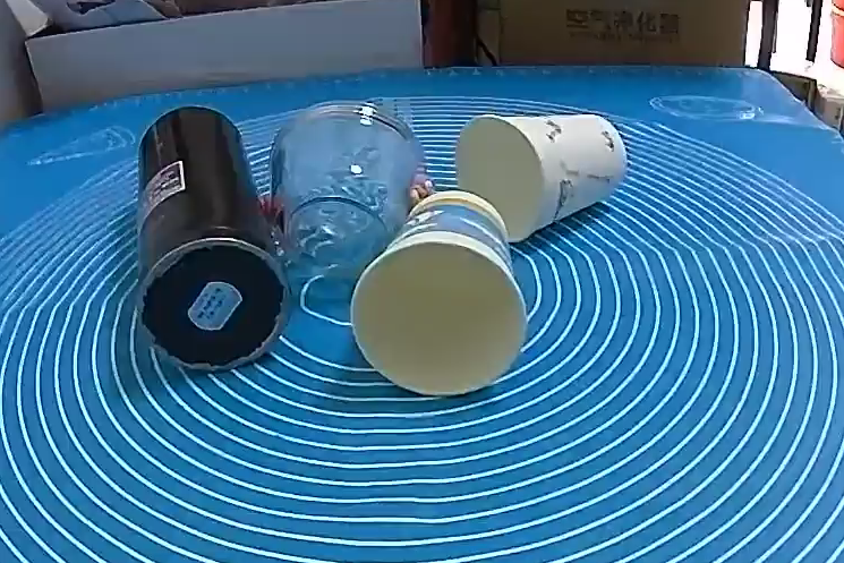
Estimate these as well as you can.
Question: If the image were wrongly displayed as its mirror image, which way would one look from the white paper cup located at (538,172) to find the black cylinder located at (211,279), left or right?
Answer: Right.

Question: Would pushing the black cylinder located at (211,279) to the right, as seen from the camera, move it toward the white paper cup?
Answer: Yes.

